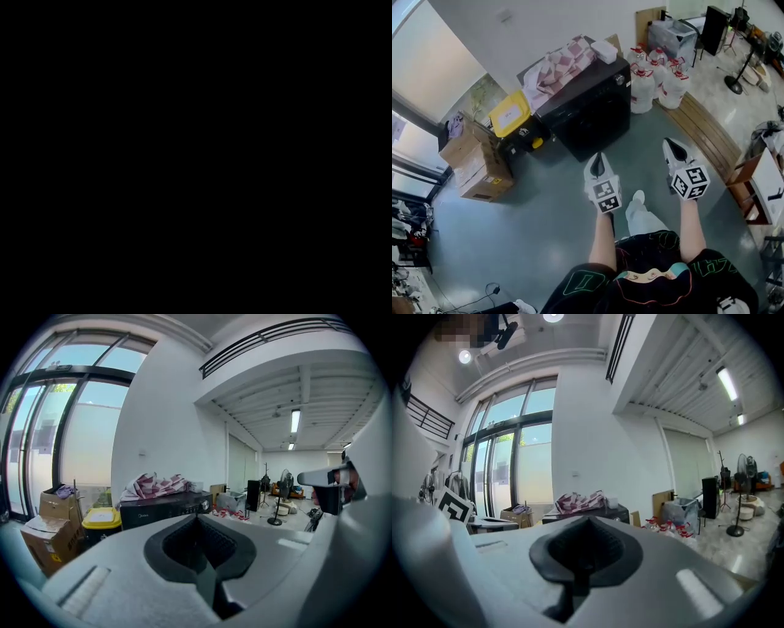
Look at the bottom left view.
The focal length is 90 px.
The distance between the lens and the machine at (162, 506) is 44 cm.
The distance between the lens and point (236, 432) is 255 cm.
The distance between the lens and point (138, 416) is 101 cm.
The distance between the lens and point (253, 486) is 247 cm.
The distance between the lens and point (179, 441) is 140 cm.
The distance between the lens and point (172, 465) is 135 cm.
